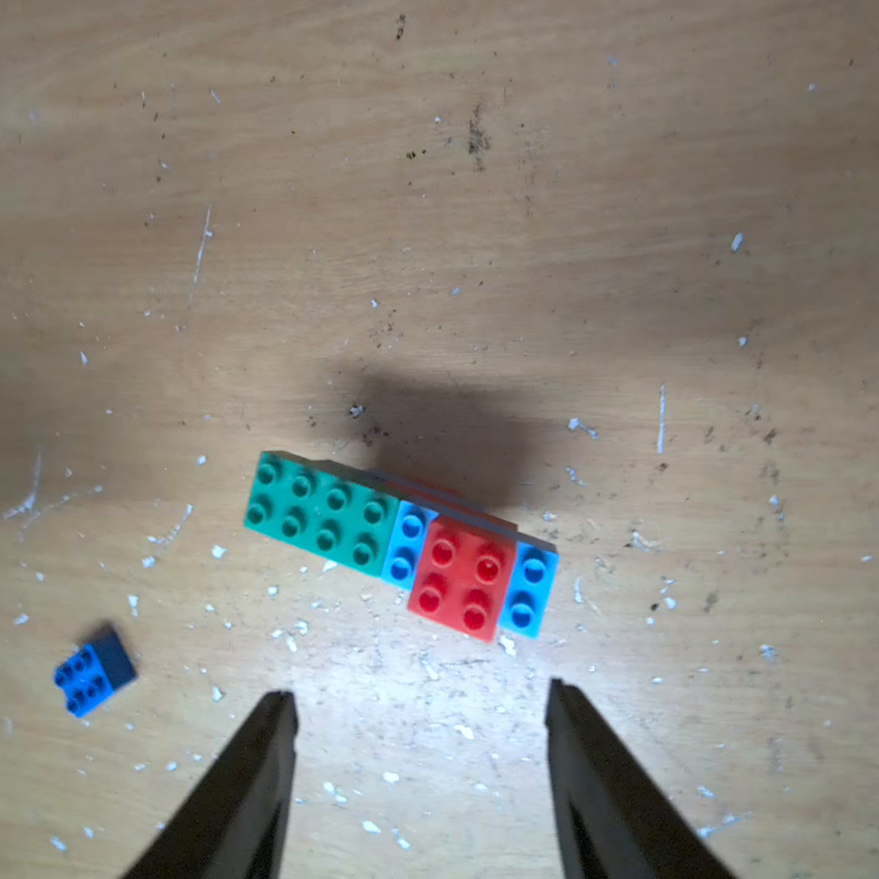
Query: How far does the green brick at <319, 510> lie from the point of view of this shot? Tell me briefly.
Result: 20.0cm or so.
